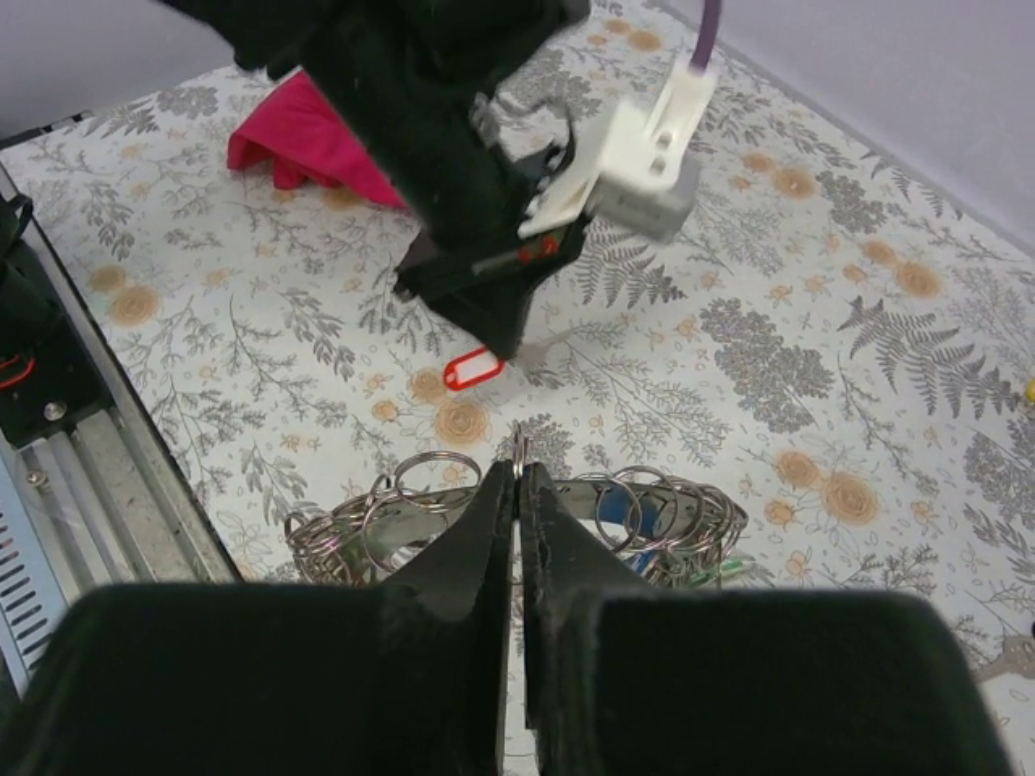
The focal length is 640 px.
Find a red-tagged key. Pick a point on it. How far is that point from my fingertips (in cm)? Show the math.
Where the fingertips would meet: pixel (520, 474), depth: about 14.9 cm
Red-tagged key: pixel (476, 367), depth: about 42.0 cm
Forward = object depth - fingertip depth = 42.0 - 14.9 = 27.1 cm
Right of the fingertips: about -3.0 cm
Down from the fingertips: about -3.7 cm
Distance = sqrt(forward^2 + right^2 + down^2) = sqrt(27.1^2 + (-3.0)^2 + (-3.7)^2) = 27.5 cm
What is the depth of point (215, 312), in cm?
51.4
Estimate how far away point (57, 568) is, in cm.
41.0
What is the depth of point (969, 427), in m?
0.489
